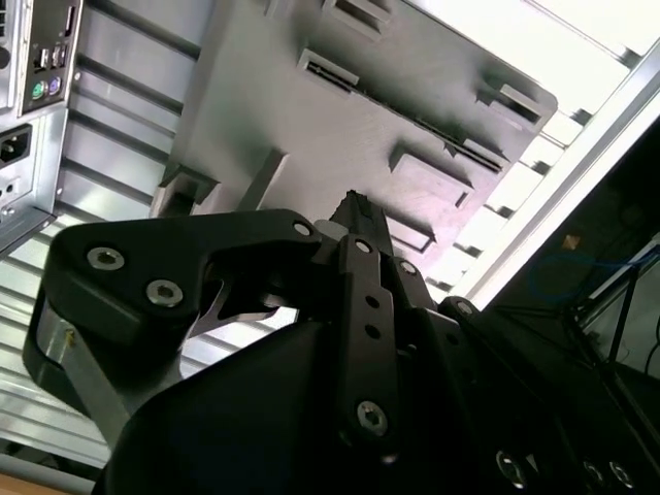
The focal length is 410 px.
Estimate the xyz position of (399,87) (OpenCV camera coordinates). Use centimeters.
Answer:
(4.5, -9.9, 25.7)

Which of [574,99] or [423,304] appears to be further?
[574,99]

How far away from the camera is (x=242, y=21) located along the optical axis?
0.799 ft

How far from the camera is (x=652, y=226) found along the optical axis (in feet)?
3.650

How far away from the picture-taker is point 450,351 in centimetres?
9.1

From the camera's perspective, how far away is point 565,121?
268 millimetres

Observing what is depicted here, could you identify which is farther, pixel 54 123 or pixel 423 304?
pixel 54 123

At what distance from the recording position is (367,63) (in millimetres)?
251

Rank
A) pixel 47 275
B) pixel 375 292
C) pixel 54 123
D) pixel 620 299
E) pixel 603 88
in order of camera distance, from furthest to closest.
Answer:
pixel 620 299 > pixel 54 123 > pixel 603 88 > pixel 375 292 > pixel 47 275

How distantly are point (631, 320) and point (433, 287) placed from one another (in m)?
1.217

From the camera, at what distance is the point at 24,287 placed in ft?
1.230

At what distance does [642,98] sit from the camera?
0.257m

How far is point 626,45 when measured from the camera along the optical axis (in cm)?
24.3

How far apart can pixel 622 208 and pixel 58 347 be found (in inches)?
52.69

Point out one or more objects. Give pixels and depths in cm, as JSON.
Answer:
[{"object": "holder", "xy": [340, 124], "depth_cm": 27.1}]

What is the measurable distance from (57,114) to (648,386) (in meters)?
1.761

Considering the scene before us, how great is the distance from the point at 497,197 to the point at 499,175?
20 millimetres

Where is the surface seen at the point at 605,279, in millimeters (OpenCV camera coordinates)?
(788, 102, 1150)
